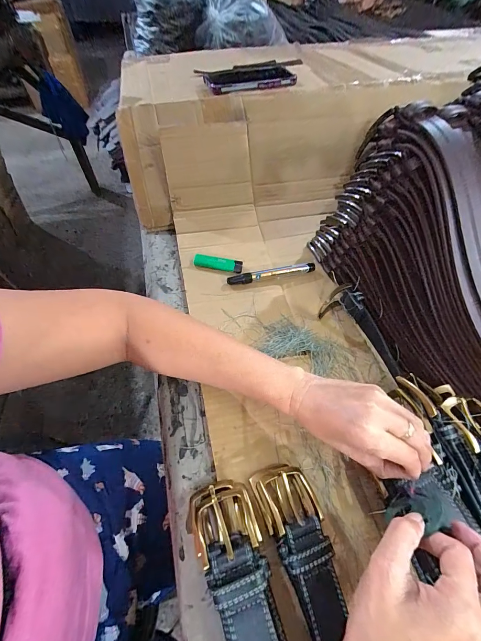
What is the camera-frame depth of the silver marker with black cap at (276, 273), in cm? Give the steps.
Edge pixels: (226, 282), (315, 267)
Real size across the view ≈ 14.1 cm
Size in the image = √((315 - 226)² + (282 - 267)²) = 90 px
Focal length ≈ 300 px
Depth = focal length × real size / size in the image = 300 × 14.1 / 90 = 47.0 cm
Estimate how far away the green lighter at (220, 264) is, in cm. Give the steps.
Edge pixels: (193, 260), (242, 267)
Real size across the view ≈ 8.1 cm
Size in the image = √((242 - 193)² + (267 - 260)²) = 49 px
Depth = focal length × real size / size in the image = 300 × 8.1 / 49 = 49.6 cm
